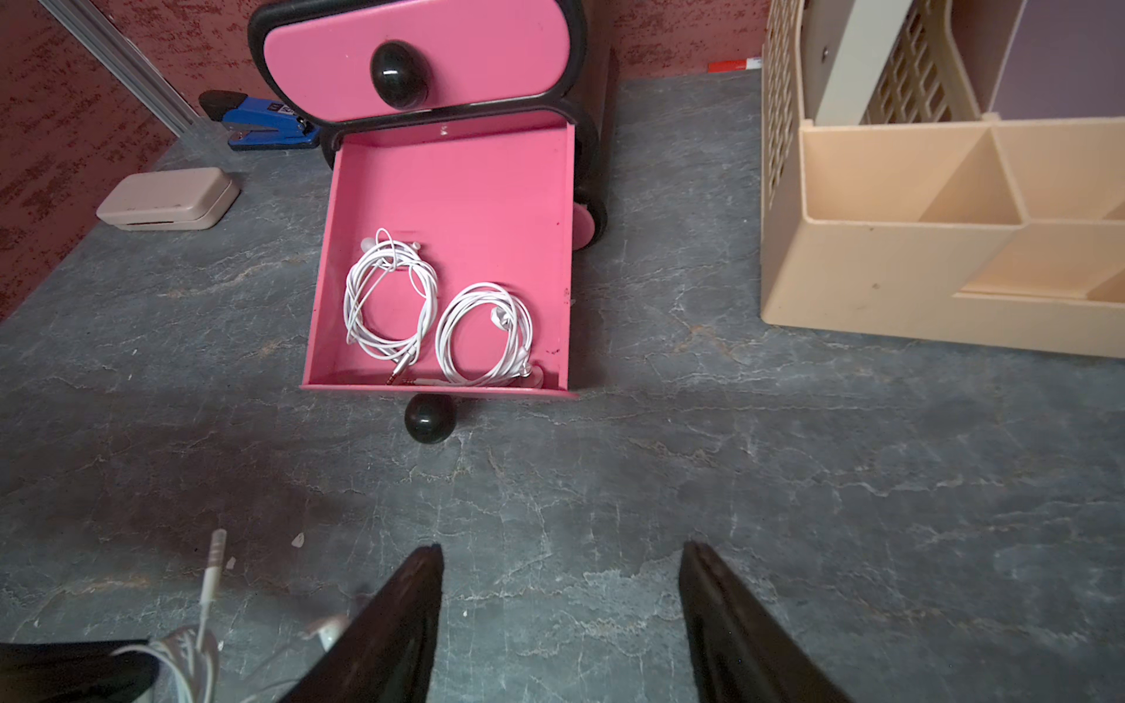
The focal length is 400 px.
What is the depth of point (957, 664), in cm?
17.5
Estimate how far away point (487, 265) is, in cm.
26.9
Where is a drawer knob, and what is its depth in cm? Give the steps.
Position in the image: (428, 417)
Edges: (404, 419), (456, 419)
Apparent size = 456 - 404 = 52 px
True size ≈ 3.0 cm
Depth = focal length * true size / apparent size = 400 * 3.0 / 52 = 23.1 cm
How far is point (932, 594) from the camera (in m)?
0.187
